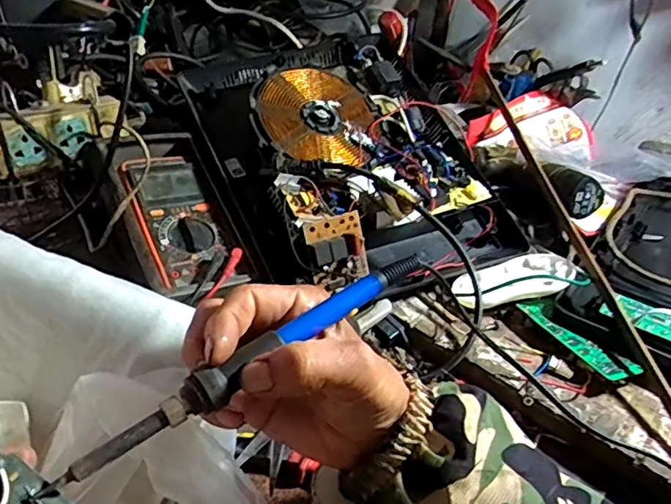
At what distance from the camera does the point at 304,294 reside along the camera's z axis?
304 millimetres

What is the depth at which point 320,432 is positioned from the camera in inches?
12.07

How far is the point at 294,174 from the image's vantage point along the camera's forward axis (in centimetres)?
54.3

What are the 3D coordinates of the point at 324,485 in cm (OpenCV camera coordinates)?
(-0.7, 14.0, 33.4)

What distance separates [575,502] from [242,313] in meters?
0.231

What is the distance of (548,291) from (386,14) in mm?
521

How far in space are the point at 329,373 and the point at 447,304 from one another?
31.0 cm

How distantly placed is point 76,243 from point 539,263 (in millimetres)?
493

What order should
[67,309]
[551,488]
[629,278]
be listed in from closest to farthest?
[551,488] < [67,309] < [629,278]

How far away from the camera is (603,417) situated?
1.481 feet

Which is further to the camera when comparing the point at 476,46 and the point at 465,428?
the point at 476,46

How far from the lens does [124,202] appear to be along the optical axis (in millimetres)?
518

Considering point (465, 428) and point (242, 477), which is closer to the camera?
point (465, 428)

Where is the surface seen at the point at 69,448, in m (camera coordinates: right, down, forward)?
(-0.143, 0.106, 0.300)

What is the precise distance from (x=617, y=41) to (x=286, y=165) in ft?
3.320

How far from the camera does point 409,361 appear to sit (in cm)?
51.6

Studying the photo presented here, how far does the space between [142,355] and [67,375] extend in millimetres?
51

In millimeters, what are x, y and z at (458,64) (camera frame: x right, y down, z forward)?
(196, -298, 889)

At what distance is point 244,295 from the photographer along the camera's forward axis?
0.286m

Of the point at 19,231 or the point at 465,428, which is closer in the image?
the point at 465,428

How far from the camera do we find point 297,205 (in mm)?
524

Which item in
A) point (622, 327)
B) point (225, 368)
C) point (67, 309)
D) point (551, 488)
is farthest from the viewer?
point (622, 327)

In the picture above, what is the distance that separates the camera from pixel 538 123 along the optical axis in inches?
32.82
